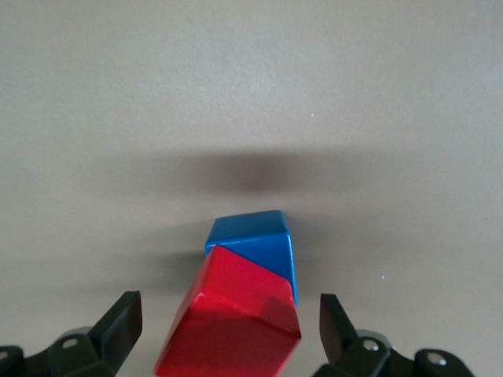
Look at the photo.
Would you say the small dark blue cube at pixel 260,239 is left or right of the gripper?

right

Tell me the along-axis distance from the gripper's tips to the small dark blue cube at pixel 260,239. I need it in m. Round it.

0.01 m

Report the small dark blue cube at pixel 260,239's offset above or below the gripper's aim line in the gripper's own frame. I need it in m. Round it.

up by 0.03 m

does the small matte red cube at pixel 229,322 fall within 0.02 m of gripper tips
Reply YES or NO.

NO

